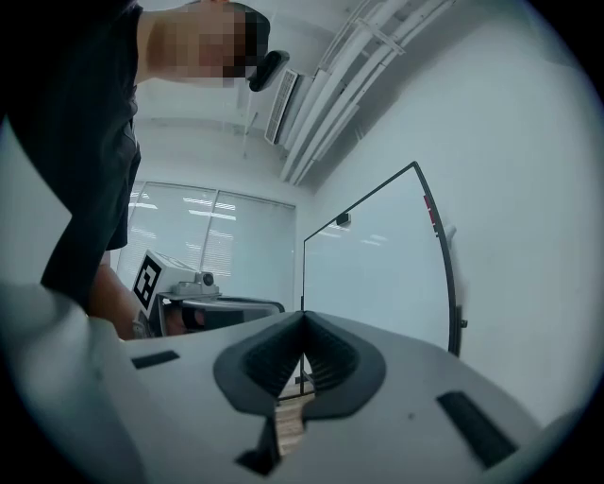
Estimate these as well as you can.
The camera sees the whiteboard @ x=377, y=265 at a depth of 0.63 m.
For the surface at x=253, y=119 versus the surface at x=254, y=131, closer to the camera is the surface at x=253, y=119.
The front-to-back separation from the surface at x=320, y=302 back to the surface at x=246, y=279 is 0.50 m.
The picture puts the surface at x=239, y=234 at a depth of 1.65 m.
